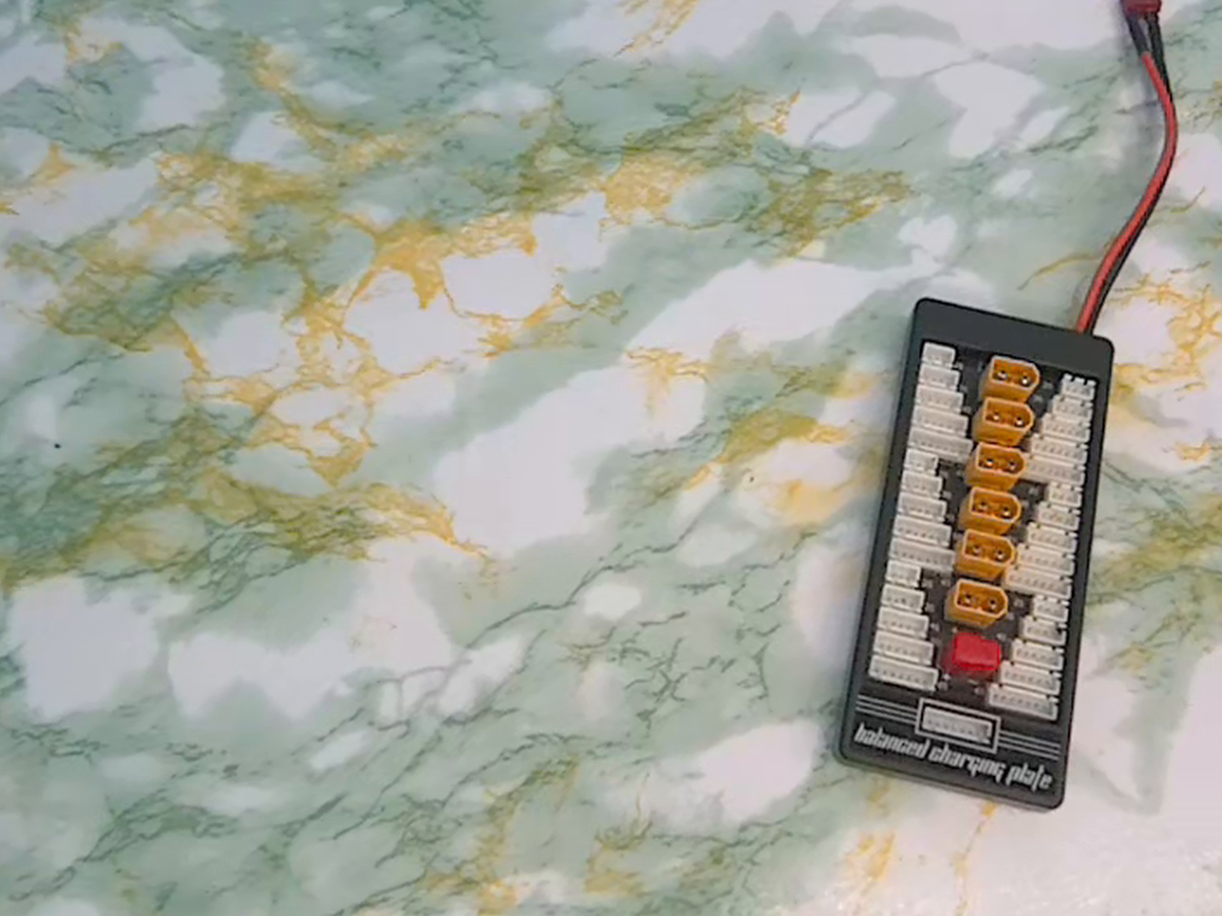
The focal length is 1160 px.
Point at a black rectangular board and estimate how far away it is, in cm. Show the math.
Pixel: (946, 728)
Edges: (948, 785), (1022, 319)
Size in pixels = √((1022 − 948)² + (785 − 319)²) = 472 px
True size ≈ 14.1 cm
Depth = focal length × true size ÷ size in pixels = 1160 × 14.1 ÷ 472 = 34.7 cm
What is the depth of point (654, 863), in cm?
34.5
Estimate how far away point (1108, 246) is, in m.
0.412
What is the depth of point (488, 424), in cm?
38.2
